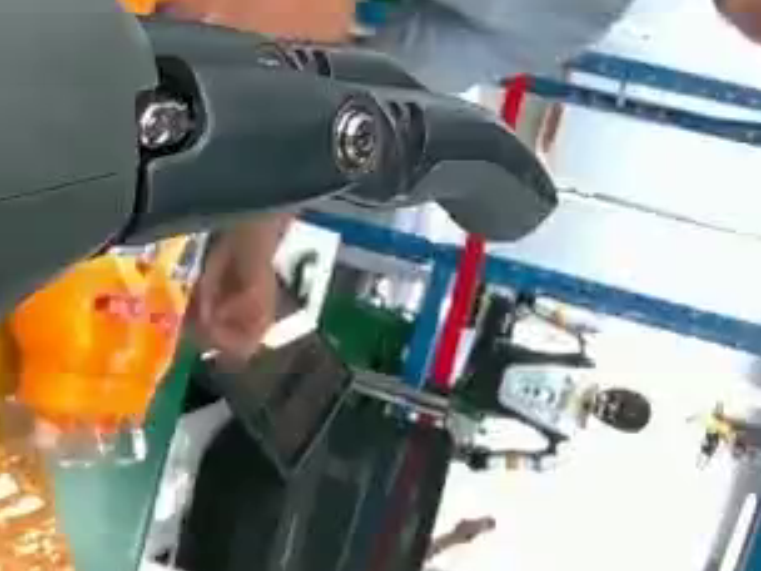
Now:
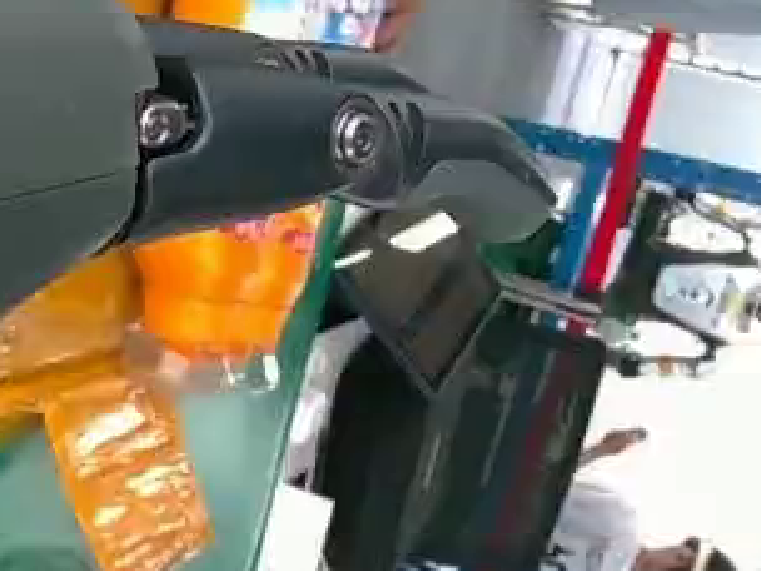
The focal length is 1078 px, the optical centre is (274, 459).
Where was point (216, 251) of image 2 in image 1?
[89, 328]
